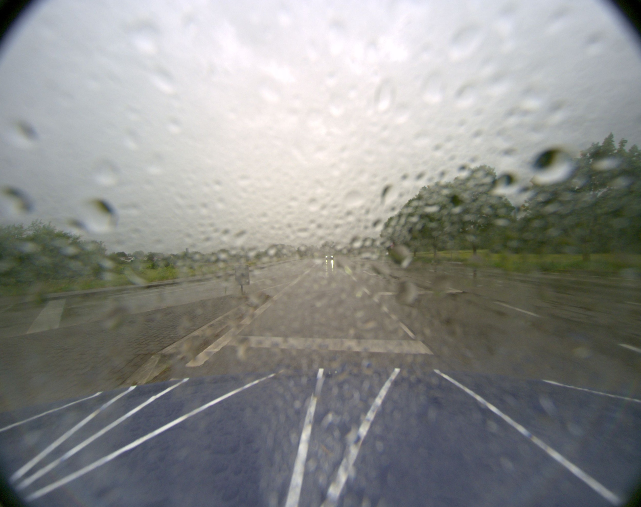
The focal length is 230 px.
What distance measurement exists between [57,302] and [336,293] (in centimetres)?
1362

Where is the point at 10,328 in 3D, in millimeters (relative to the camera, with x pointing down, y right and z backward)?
(2017, -8729, -6314)

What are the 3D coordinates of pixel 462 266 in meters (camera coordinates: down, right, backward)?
(1.04, 13.51, -21.57)

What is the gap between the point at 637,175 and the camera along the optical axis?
15085 millimetres

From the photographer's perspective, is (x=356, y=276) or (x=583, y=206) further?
(x=583, y=206)

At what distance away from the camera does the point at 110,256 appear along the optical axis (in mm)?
40479

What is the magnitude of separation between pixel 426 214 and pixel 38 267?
41.2m

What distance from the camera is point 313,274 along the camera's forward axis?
17.2 meters

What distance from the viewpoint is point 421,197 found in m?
35.8

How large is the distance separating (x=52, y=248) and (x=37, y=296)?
7.91 metres

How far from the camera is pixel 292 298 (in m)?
8.53

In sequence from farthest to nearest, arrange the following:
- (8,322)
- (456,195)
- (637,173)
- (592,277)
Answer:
(456,195) → (637,173) → (592,277) → (8,322)

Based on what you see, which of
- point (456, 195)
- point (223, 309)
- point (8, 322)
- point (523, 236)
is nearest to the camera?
point (223, 309)

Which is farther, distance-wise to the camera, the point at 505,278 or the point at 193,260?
the point at 193,260

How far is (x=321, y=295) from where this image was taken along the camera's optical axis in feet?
28.7

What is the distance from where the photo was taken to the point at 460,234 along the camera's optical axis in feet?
106

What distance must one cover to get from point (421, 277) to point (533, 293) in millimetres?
5722

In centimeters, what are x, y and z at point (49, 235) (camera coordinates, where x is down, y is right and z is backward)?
(-163, -2165, -1789)

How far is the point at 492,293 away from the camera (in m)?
8.27

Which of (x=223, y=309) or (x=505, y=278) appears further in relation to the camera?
(x=505, y=278)

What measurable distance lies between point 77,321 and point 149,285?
10461 millimetres

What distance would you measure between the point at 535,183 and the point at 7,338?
30.3 meters

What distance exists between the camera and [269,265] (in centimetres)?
3172
